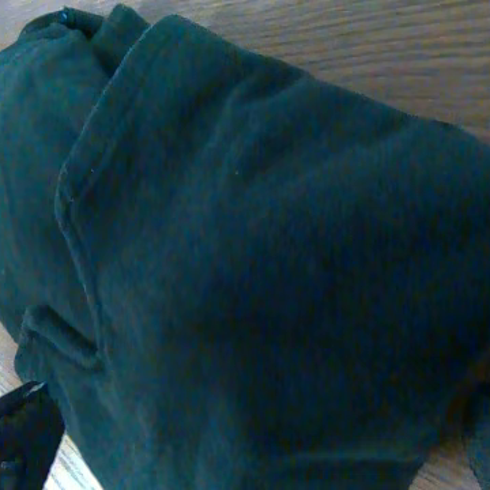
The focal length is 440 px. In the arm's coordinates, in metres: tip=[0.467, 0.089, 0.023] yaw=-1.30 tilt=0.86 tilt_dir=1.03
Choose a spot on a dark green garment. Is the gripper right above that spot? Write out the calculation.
Dark green garment: pixel (270, 247)
Spot straight below the gripper: (265, 404)
Gap right in the picture ≈ 0.004 m
Gap up in the picture ≈ 0.034 m
Picture right, in the arm's axes = (cos(yaw), sin(yaw)) = (cos(-1.30), sin(-1.30)) = (0.267, -0.964)
Picture up, in the arm's axes = (-sin(yaw), cos(yaw)) = (0.964, 0.267)
Move = gap right * picture right + gap up * picture up = 0.004 * (0.267, -0.964) + 0.034 * (0.964, 0.267) = (0.034, 0.005) m
New position = tip + move = (0.467, 0.089) + (0.034, 0.005) = (0.501, 0.094) m
Length of the move = sqrt(0.034^2 + 0.005^2) = 0.034 m
Lined up (within 0.02 m)? 0.034 >= 0.02, so no
